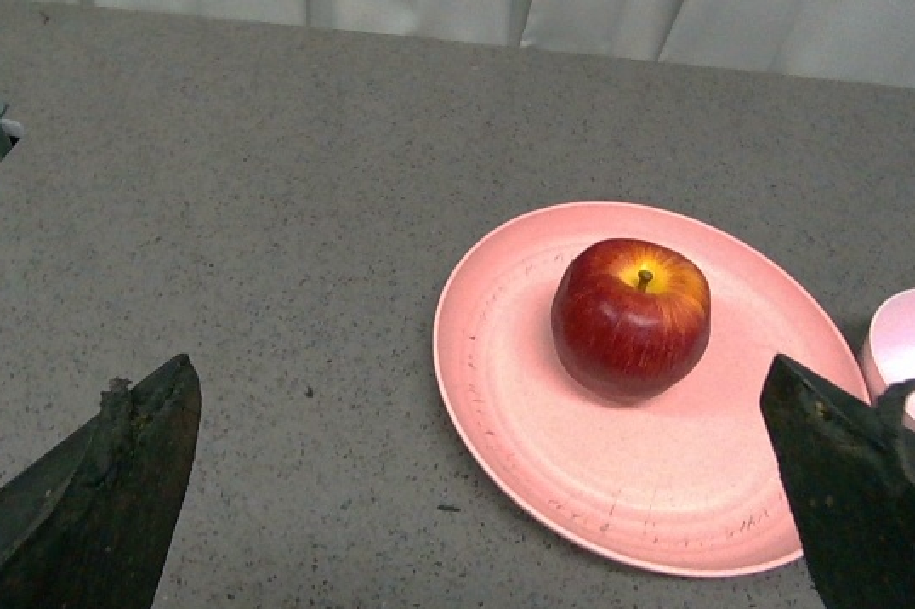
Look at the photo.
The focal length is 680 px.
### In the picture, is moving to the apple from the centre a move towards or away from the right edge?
Towards.

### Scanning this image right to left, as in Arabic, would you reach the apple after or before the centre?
Before.

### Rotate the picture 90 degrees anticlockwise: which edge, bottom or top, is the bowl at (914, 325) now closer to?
Top.

